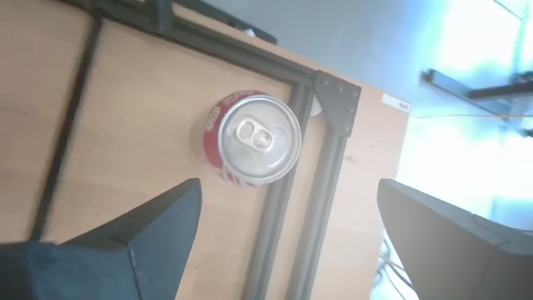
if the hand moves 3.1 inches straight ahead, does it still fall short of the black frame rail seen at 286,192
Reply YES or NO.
YES
